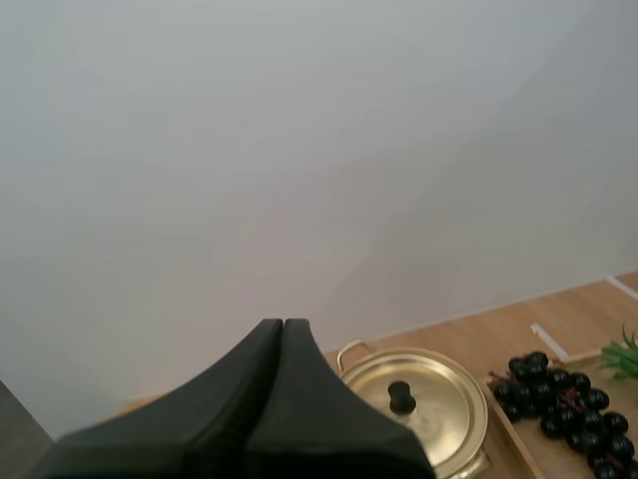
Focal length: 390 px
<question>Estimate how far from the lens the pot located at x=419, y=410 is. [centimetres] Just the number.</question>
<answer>39.7</answer>
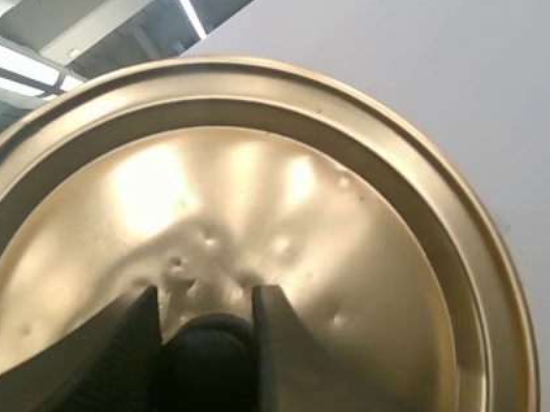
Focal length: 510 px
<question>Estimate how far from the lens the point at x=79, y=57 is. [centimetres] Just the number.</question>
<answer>343.6</answer>
